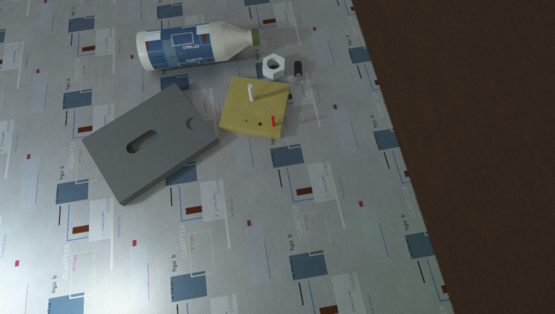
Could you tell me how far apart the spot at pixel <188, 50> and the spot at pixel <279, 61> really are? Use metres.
0.158 meters.

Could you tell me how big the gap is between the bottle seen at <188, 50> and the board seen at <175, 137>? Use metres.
0.031 meters.

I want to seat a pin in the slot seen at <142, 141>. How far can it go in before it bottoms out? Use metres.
0.011 meters.

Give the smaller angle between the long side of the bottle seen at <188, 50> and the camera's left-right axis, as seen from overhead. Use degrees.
8°.

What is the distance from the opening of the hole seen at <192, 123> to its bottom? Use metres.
0.003 meters.

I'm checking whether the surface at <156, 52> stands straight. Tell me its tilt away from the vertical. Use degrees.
43°.

